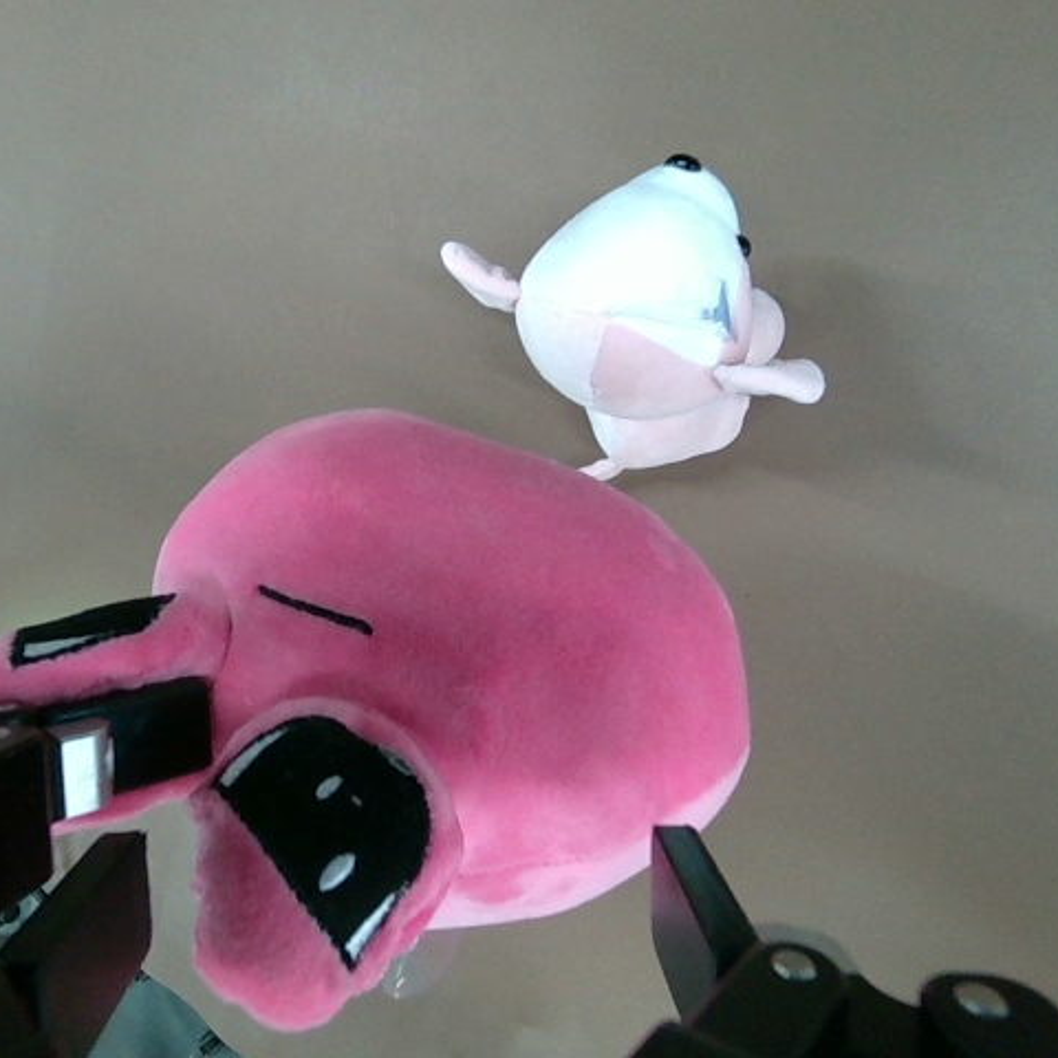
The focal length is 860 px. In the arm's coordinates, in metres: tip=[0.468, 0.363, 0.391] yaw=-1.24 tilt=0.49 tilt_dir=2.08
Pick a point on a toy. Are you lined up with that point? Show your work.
Toy: pixel (497, 660)
Spot straight below the gripper: (401, 843)
Error right in the image: about 0.003 m
Error up in the image: about 0.025 m
Image right, in the arm's axes = (cos(yaw), sin(yaw)) = (cos(-1.24), sin(-1.24)) = (0.325, -0.946)
Image up, in the arm's axes = (-sin(yaw), cos(yaw)) = (0.946, 0.325)
Move = error right * image right + error up * image up = 0.003 * (0.325, -0.946) + 0.025 * (0.946, 0.325) = (0.025, 0.005) m
Goal = tip + move = (0.468, 0.363) + (0.025, 0.005) = (0.493, 0.368) m
Length of the move = sqrt(0.025^2 + 0.005^2) = 0.025 m
Lined up (within 0.02 m)? 0.025 >= 0.02, so no
